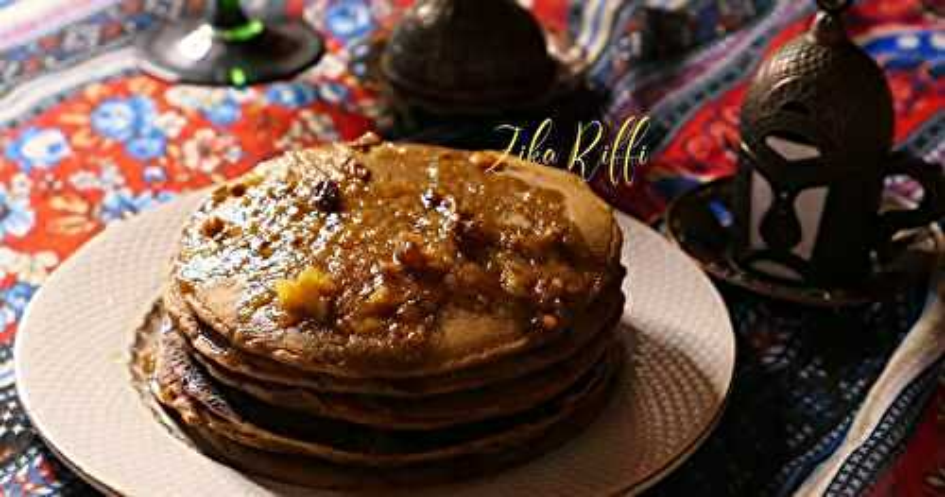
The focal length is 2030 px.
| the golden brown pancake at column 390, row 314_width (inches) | 5.0 |
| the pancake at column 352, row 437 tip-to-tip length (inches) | 4.7 |
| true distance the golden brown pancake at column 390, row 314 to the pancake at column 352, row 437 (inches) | 1.4 |
